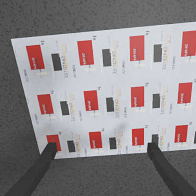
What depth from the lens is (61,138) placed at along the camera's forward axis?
0.934 feet

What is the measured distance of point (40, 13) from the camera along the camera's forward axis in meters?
0.220

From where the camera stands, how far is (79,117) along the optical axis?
271 millimetres

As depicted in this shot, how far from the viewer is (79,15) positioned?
0.720 feet

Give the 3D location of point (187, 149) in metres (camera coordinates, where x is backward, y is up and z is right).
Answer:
(-0.288, -0.093, 0.162)

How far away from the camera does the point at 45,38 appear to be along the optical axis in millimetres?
230

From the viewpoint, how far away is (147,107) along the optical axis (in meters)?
0.262

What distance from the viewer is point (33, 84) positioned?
253mm

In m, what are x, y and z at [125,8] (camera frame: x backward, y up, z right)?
(-0.216, 0.119, 0.036)

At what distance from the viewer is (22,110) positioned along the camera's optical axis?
26.8 centimetres

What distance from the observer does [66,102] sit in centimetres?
26.2

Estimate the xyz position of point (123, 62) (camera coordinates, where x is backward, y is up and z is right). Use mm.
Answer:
(-239, 52, 39)
